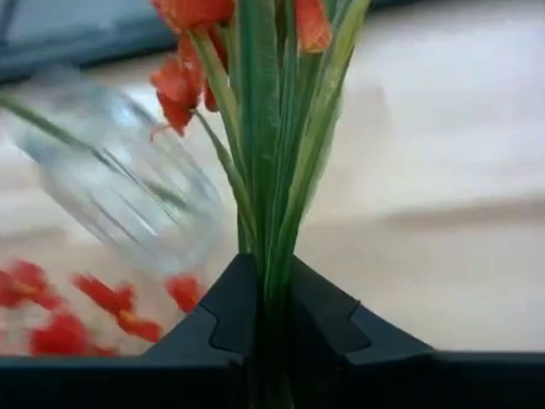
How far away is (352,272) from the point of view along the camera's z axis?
0.228 metres

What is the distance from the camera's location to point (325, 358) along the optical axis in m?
0.066

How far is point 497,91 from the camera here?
10.13 inches

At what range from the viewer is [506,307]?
0.683 feet

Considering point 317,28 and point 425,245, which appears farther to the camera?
point 425,245

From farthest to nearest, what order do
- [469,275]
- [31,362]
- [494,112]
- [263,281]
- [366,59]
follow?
[366,59] > [494,112] > [469,275] > [263,281] > [31,362]

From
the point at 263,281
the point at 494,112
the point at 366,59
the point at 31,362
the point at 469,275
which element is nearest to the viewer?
the point at 31,362

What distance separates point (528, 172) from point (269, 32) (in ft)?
0.644

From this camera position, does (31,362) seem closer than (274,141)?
Yes

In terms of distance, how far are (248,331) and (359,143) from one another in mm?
212

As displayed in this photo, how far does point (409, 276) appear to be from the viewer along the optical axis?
0.222 metres

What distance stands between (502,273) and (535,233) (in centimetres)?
2.8

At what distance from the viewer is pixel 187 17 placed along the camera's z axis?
4.11 inches

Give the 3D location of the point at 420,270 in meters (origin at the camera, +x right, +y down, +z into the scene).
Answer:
(0.079, 0.036, 0.222)

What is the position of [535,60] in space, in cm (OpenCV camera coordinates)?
(16.2, -8.9, 26.1)

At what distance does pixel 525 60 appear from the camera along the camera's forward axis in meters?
0.262

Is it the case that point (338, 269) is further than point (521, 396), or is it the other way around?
point (338, 269)

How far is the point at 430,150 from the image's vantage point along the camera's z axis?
0.250 m

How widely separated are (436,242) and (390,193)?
0.037 m

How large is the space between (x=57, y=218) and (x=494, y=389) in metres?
0.299

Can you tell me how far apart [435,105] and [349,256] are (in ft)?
0.371

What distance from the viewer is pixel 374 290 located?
0.727ft

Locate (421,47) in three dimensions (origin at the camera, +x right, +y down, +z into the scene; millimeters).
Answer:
(100, -107, 280)
